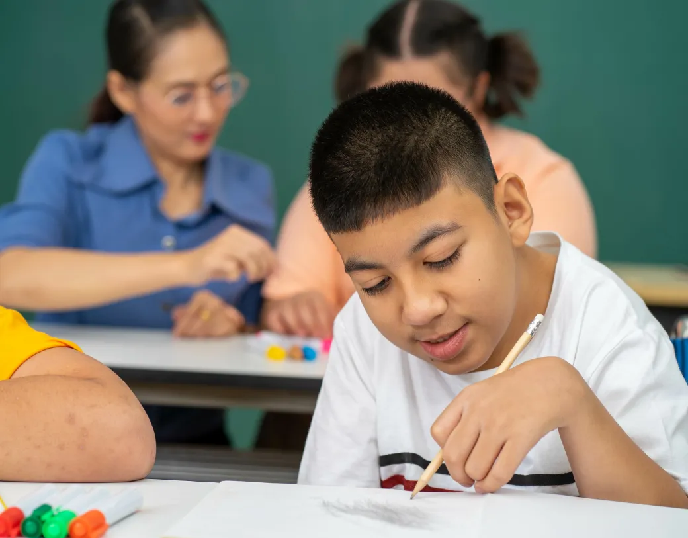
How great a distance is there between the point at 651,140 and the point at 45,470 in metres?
2.88

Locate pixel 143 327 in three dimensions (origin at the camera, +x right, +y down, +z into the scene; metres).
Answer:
(-0.50, 0.15, 2.17)

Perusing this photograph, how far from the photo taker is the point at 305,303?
6.46 ft

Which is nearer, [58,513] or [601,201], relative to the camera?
[58,513]

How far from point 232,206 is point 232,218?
1.5 inches

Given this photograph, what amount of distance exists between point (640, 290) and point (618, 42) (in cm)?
132

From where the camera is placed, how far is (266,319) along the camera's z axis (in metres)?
2.05

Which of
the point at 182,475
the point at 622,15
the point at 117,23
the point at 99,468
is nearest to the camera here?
the point at 99,468

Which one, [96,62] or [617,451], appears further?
[96,62]

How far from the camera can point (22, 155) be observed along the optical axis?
359 centimetres

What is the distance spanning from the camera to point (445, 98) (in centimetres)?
101

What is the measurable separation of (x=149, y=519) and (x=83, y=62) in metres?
3.08

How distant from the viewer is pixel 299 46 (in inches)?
134

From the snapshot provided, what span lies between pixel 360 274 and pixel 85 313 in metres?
1.43

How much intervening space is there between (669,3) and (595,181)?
2.27 ft

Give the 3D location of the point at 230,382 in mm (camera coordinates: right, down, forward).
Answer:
(-201, 200, 1550)

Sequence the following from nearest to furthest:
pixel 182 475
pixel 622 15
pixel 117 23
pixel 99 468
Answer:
pixel 99 468
pixel 182 475
pixel 117 23
pixel 622 15

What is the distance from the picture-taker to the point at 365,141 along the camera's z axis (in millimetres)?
922

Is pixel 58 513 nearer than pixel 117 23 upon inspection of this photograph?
Yes

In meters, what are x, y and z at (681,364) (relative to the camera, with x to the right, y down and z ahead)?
(0.43, 0.12, 1.10)

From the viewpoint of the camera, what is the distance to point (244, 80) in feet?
7.07

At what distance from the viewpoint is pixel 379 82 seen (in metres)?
2.07

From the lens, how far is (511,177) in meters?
1.00
